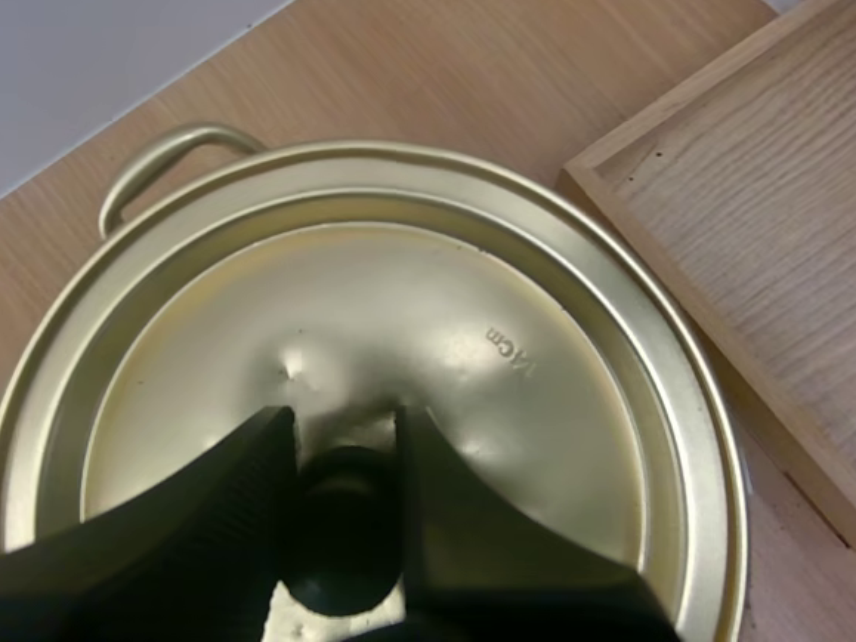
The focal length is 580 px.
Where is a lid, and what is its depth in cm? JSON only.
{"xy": [334, 280], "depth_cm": 14.4}
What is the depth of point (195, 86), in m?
0.26
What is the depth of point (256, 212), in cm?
14.2
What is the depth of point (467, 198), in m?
0.14
